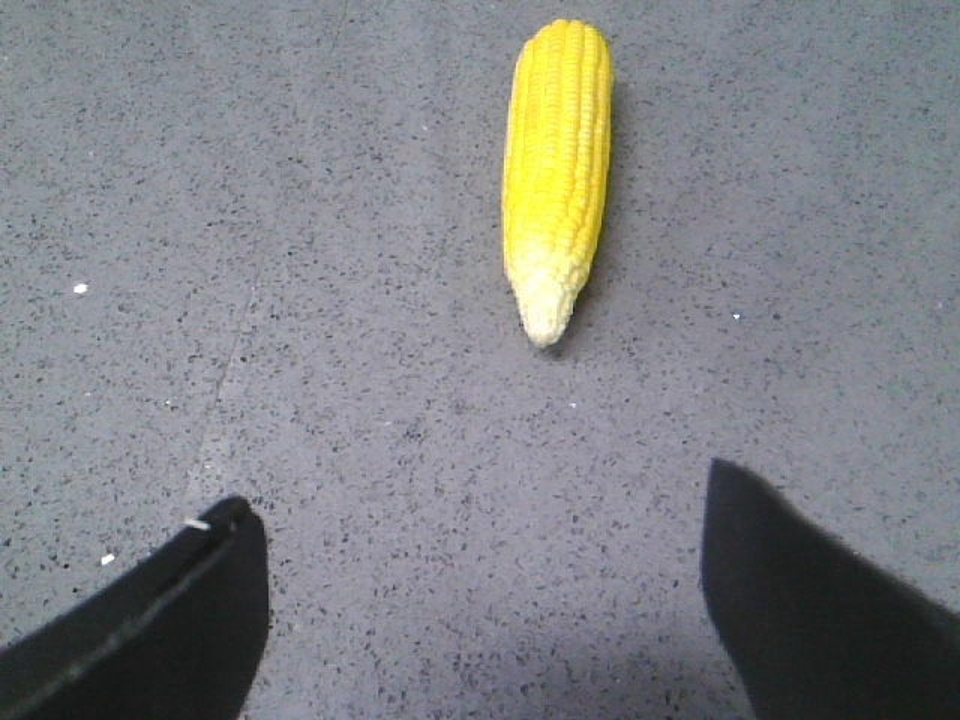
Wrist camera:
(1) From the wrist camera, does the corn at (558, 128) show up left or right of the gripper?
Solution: right
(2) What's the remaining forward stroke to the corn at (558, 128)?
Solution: around 24.7 centimetres
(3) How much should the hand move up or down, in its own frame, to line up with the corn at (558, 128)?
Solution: up: 4.4 centimetres
